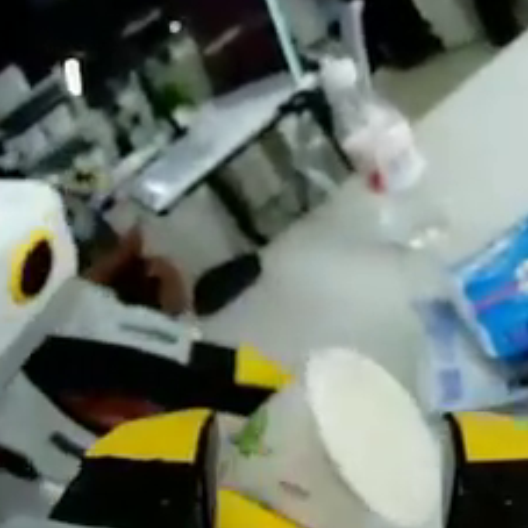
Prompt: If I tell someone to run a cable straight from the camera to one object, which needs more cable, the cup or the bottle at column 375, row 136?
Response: the bottle

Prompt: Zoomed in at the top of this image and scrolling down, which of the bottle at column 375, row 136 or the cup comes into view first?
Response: the bottle

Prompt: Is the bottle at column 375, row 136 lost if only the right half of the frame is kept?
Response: no

